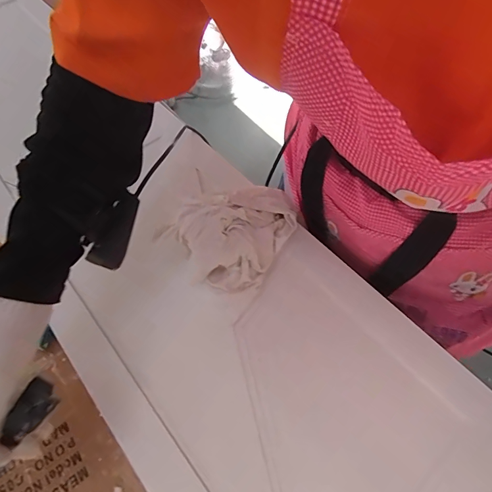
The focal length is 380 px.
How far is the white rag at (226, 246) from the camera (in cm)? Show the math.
Endpoints: (282, 192), (197, 279)
Real span ≈ 14.2 cm
Span in pixels = √((282 - 197)² + (279 - 192)²) = 122 px
Distance from the camera = focal length × real span / span in pixels = 380 × 14.2 / 122 = 44.2 cm
